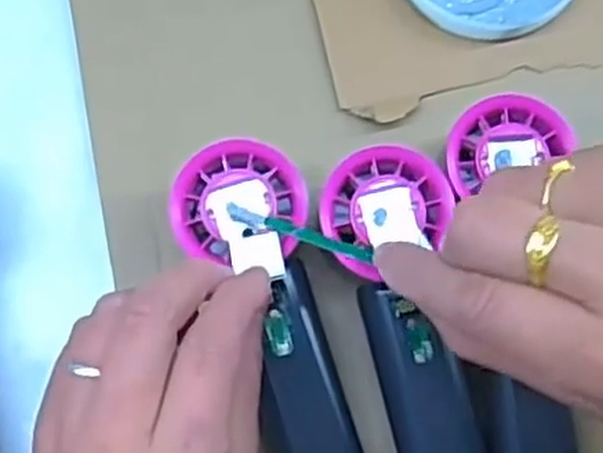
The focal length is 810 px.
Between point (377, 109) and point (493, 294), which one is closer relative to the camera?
point (493, 294)

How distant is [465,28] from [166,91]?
0.510ft

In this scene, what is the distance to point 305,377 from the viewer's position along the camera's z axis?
346 millimetres

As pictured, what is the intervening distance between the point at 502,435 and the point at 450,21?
200mm

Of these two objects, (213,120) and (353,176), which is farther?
(213,120)

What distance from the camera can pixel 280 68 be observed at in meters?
0.407

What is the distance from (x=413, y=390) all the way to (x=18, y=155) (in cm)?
22.0

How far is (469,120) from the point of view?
35.1 centimetres

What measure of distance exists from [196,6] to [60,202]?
4.79 inches

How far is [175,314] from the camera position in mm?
281

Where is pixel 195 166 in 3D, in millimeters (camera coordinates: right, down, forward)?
(-45, -26, 344)

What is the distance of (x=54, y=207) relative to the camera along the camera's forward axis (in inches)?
15.45

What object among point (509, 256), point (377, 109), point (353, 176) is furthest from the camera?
point (377, 109)

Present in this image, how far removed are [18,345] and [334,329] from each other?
0.476 ft

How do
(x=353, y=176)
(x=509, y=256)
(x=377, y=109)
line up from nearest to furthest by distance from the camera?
(x=509, y=256) < (x=353, y=176) < (x=377, y=109)

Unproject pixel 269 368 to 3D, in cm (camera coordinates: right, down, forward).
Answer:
(-1.3, 5.8, 34.4)

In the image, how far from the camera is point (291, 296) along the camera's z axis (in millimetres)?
348

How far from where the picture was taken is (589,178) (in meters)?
0.233

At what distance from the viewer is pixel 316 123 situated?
0.400 meters

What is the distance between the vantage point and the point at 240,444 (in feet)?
0.991

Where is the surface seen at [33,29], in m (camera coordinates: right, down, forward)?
(-0.138, -0.102, 0.413)

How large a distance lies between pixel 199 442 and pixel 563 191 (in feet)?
0.453
